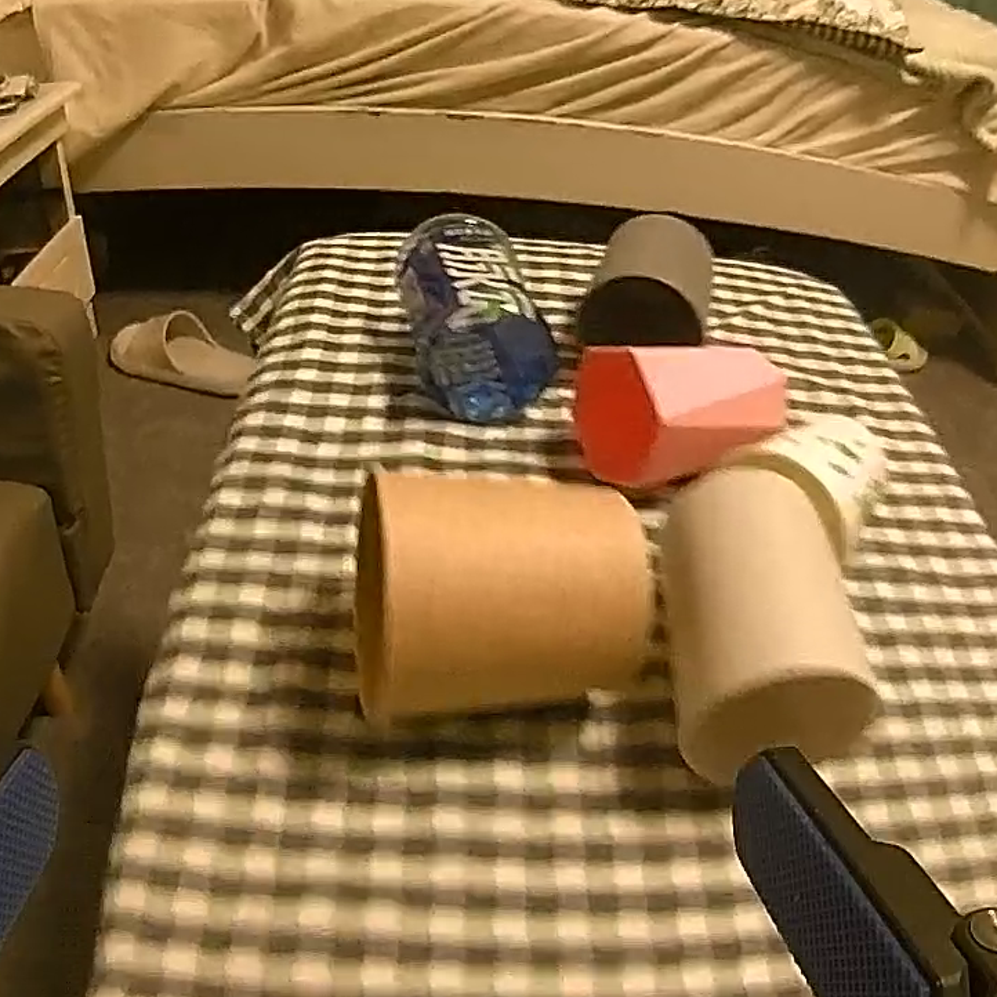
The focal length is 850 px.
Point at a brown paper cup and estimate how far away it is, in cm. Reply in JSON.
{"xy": [495, 598], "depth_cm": 24.9}
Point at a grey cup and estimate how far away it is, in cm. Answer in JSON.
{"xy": [646, 281], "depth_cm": 40.5}
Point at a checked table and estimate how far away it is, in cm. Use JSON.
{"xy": [564, 950], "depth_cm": 23.4}
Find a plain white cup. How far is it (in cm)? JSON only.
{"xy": [764, 626], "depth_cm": 24.8}
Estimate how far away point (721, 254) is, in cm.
143.7
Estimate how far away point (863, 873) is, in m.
0.076
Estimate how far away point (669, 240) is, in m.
0.441
